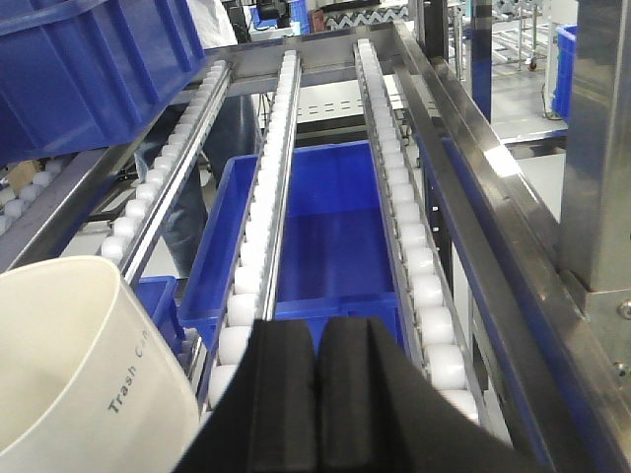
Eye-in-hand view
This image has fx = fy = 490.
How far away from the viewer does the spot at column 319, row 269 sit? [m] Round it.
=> About 1.01 m from the camera.
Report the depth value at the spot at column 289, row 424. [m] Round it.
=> I'd estimate 0.08 m.
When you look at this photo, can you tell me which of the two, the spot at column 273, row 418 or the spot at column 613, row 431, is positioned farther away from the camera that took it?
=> My answer is the spot at column 613, row 431.
